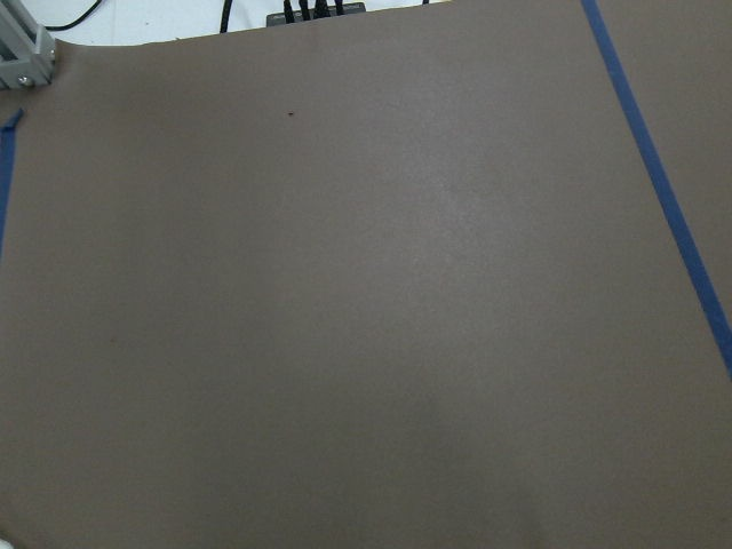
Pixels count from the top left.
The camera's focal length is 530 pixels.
[request] So how far away from us is the surface at <92, 508> in this picture? [cm] Answer in JSON.
[reply] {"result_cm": 25.8}
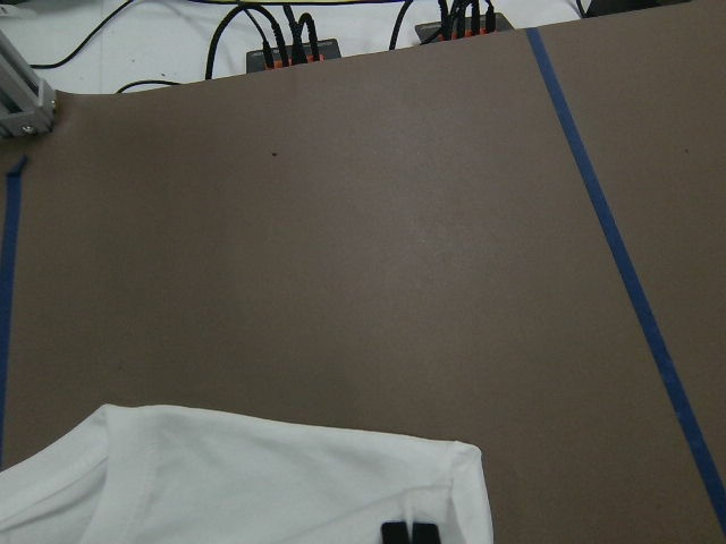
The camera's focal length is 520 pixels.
[request] So how far away from us is the surface at <668, 411> in this picture? [cm] Answer in JSON.
[reply] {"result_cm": 30.3}
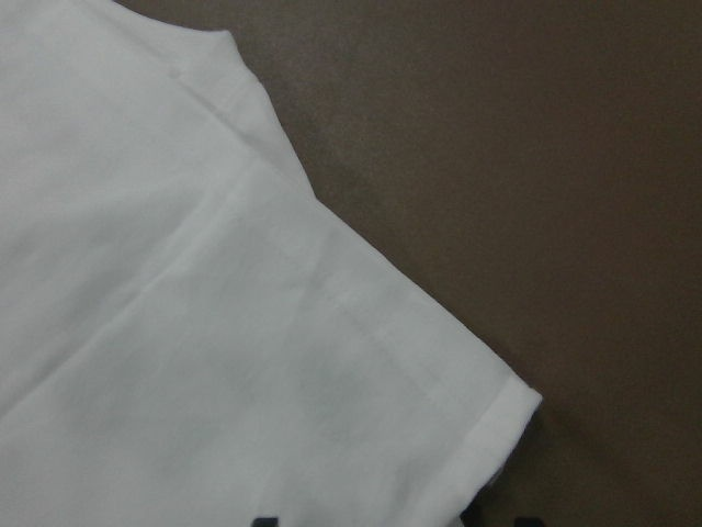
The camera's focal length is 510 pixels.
[request] So how far away from us is the surface at <99, 396> in this picture? [cm] Answer in JSON.
[reply] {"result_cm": 17.5}
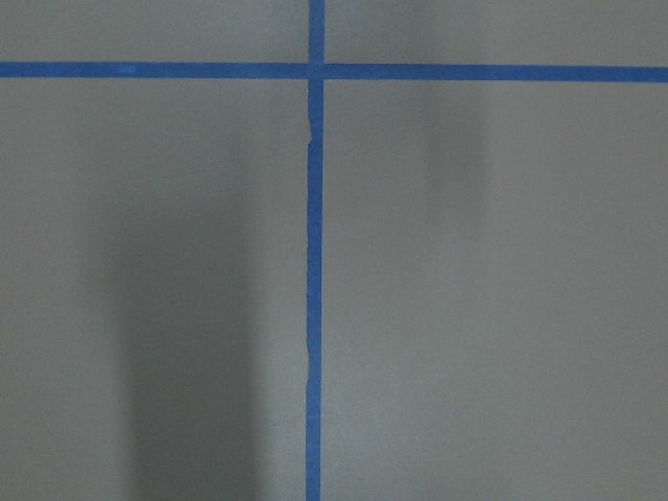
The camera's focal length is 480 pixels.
[request] So how far away from us is the surface at <104, 47> in this picture? [cm] Answer in JSON.
[reply] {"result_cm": 30.5}
